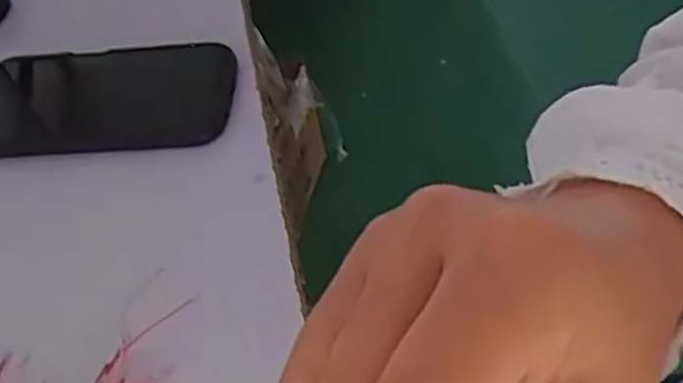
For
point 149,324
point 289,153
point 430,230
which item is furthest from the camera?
point 289,153

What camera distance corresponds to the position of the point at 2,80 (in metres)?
0.521

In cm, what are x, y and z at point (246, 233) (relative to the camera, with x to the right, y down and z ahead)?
(-5.6, 2.5, 46.9)

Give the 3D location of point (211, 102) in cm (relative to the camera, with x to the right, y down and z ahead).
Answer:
(-8.0, -5.5, 48.4)

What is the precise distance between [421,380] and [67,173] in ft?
1.286

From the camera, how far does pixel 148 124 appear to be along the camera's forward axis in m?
0.491

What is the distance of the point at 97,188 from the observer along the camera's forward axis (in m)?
0.476

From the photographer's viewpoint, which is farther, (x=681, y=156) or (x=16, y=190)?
(x=16, y=190)

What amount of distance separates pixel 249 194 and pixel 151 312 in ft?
0.301

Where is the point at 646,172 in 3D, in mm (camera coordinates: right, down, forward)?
(97, -6, 253)

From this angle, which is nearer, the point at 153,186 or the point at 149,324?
the point at 149,324

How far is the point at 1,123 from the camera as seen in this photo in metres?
0.503

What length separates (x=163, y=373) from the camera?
1.266 ft

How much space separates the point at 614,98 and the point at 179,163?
0.271 meters

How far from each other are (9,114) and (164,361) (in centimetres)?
21.6

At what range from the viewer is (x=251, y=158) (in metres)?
0.460

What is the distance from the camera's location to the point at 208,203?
46.3 centimetres

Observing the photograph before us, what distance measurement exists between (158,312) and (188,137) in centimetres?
11.7

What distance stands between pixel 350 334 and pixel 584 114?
0.540 feet

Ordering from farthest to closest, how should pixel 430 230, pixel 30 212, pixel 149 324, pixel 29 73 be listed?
pixel 29 73
pixel 30 212
pixel 149 324
pixel 430 230

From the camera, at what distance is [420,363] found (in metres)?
0.142

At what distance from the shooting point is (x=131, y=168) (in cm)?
48.0
